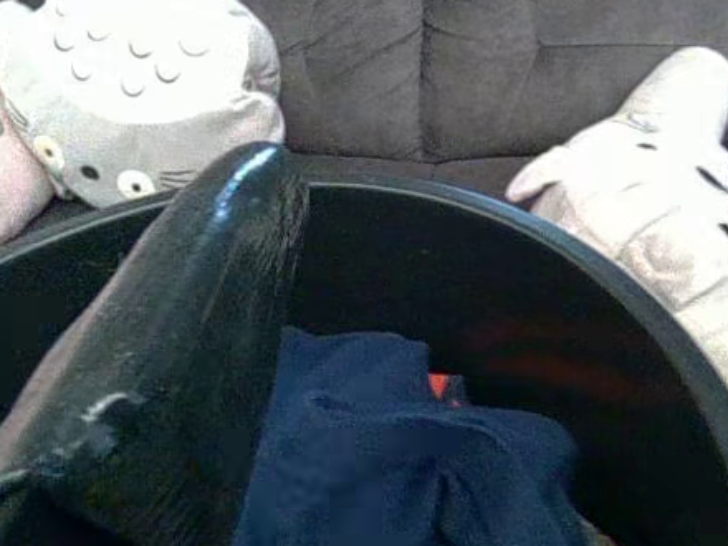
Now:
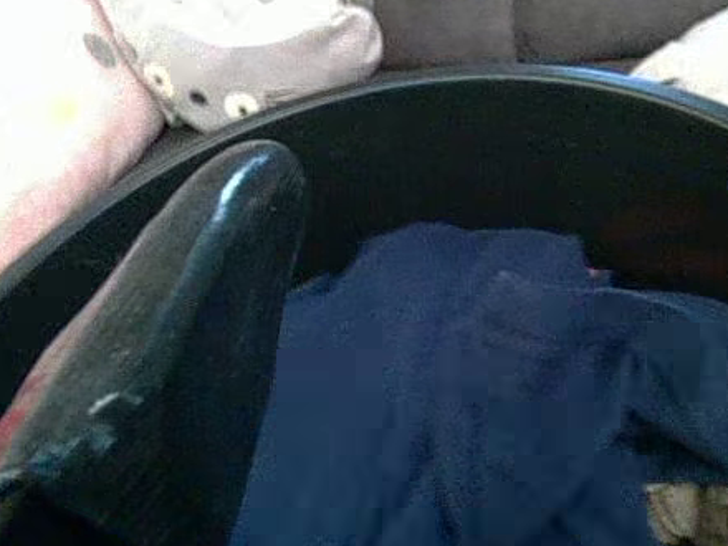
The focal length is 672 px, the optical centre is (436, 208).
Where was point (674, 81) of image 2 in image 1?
[555, 185]
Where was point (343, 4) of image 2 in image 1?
[247, 89]
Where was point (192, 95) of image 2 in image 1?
[84, 169]
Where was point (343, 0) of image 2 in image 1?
[247, 86]
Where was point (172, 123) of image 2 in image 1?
[62, 195]
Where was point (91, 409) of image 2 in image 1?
on the gripper
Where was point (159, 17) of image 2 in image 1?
[55, 89]
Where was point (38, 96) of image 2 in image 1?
out of view
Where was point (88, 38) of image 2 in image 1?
out of view
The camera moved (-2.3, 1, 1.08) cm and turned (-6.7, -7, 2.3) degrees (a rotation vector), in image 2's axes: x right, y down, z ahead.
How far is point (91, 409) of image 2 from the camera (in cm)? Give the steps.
In image 1: it moves with the camera, so can't triangulate
Depth by eye ≈ 5.5 cm
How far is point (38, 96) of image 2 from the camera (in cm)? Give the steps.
In image 1: out of view, so can't triangulate
Depth by eye ≈ 65.5 cm
